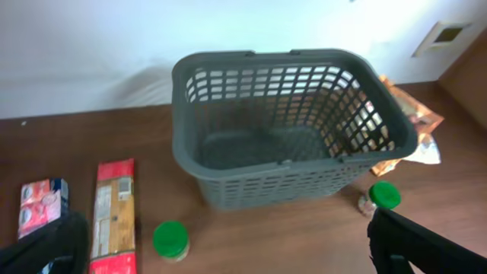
Input: Give the horizontal offset in the image from the fingertips to the green-lidded jar. [inches] A rough figure will do.
Output: left: 6 inches
Input: Estimate the camera's range to the green-lidded jar. [inches] A rough figure will do.
Output: 19 inches
Input: How much up or down, in tool terms, separates the jaws' aim from the green-lidded jar in inches? A rough figure will do.
Output: down: 13 inches
